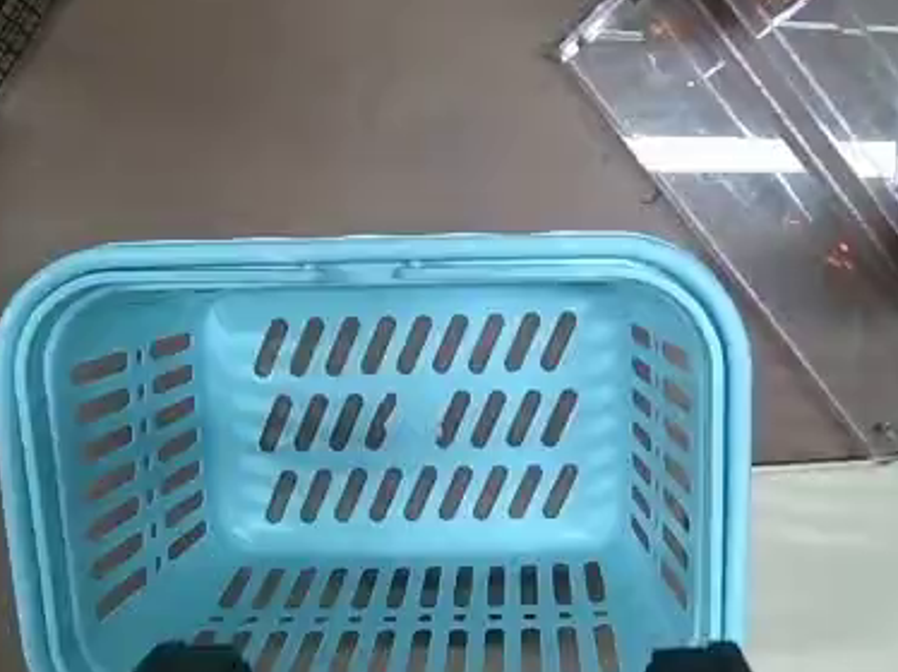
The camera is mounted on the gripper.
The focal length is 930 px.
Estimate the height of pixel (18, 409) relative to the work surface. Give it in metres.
0.181
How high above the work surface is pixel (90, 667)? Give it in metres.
0.169
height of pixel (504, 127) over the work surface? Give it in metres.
0.000
